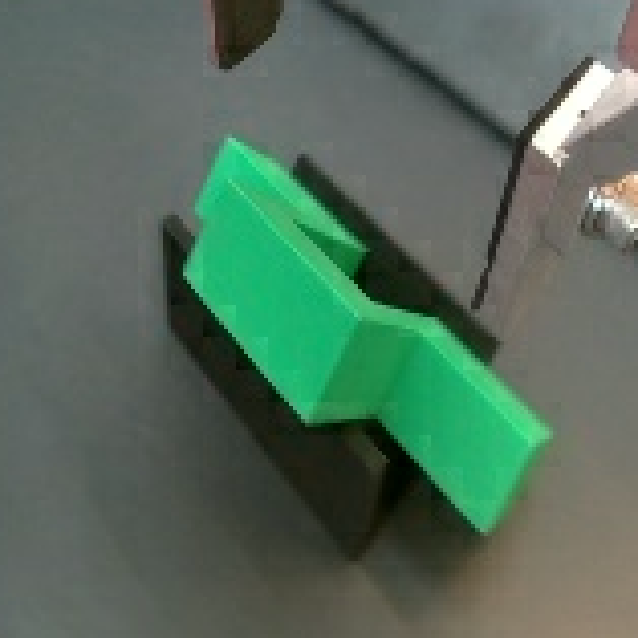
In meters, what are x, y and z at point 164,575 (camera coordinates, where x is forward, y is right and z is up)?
(0.238, -0.057, -0.071)

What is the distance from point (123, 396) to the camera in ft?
0.903

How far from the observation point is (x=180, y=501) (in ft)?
0.832

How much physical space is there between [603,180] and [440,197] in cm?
27.2

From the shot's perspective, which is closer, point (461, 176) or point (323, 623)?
point (323, 623)

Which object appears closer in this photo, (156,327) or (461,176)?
(156,327)

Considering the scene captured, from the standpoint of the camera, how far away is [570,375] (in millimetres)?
313

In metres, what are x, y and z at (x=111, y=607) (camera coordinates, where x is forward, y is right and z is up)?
(0.230, -0.074, -0.077)

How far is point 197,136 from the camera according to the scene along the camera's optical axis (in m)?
0.373

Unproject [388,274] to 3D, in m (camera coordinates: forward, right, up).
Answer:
(0.290, 0.032, 0.016)

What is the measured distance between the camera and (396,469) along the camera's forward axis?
0.262m

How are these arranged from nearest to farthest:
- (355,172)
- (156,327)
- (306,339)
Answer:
(306,339) → (156,327) → (355,172)

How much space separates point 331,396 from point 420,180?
20.4cm

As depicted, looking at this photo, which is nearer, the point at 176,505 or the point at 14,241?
the point at 176,505

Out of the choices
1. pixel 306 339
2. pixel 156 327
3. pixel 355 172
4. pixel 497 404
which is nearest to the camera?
pixel 306 339

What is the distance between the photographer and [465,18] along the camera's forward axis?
420 millimetres

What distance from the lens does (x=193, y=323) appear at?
27.6 cm

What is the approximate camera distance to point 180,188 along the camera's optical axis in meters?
0.347

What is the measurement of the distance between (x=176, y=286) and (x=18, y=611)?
109mm

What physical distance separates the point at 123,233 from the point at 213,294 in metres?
0.132

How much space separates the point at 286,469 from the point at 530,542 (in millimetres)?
102

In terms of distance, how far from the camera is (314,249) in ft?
0.676

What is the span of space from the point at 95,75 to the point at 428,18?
0.223m
